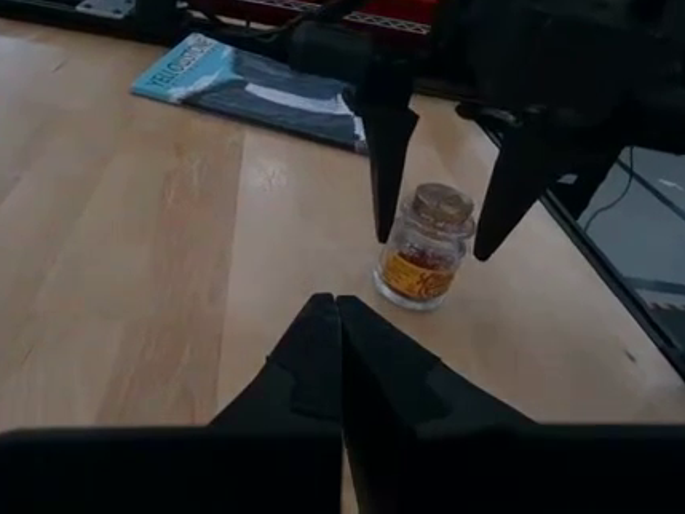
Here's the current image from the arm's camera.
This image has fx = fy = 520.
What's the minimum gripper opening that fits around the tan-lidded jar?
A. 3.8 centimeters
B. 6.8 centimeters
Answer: A
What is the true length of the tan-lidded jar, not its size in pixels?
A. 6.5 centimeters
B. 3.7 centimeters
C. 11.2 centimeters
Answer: A
